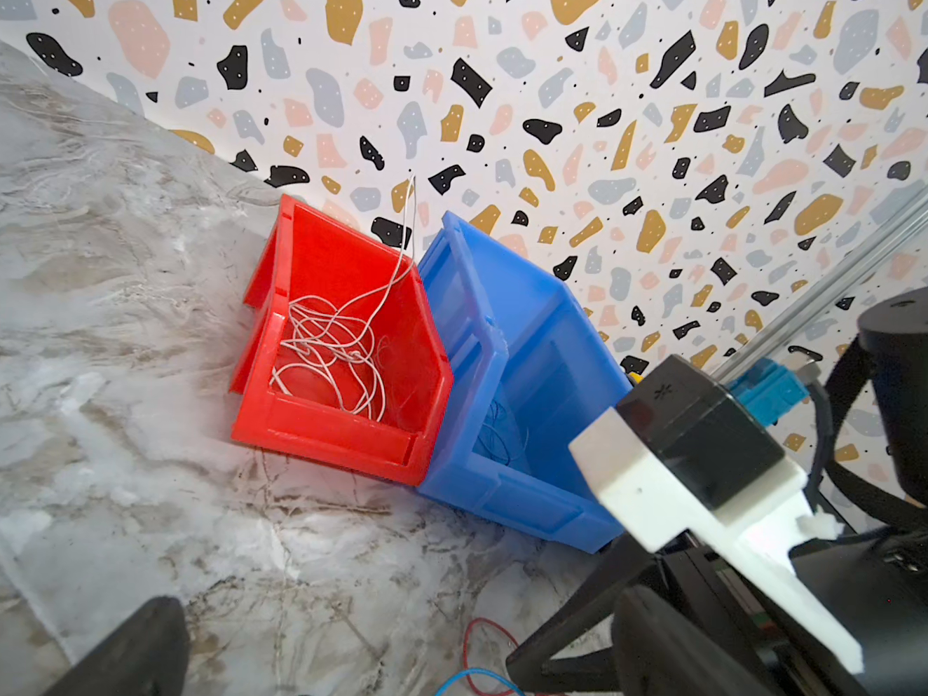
> The blue bin at (540, 378) vs. the red bin at (320, 258) — which is nearer the gripper?
The red bin.
